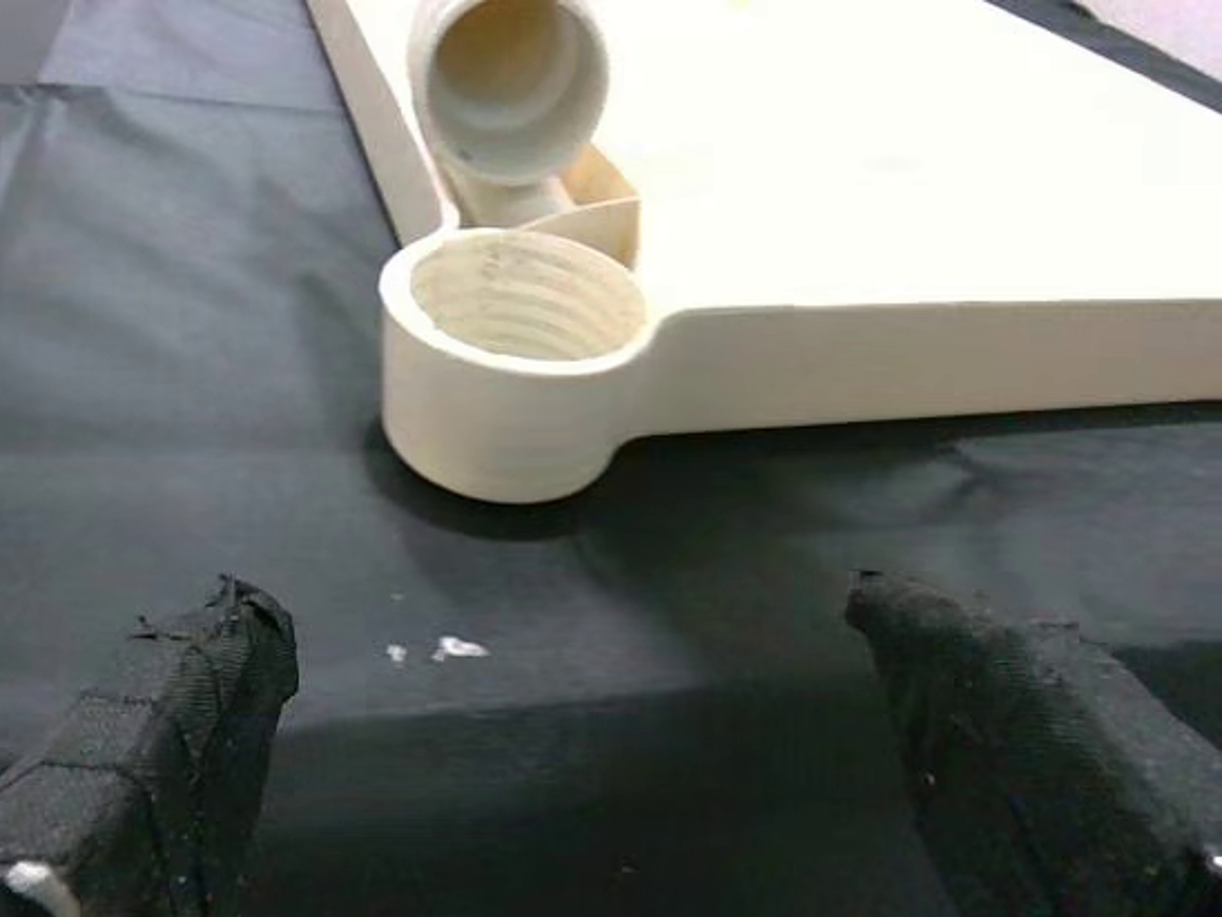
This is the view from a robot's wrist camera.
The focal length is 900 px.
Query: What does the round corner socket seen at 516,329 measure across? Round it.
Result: 0.05m.
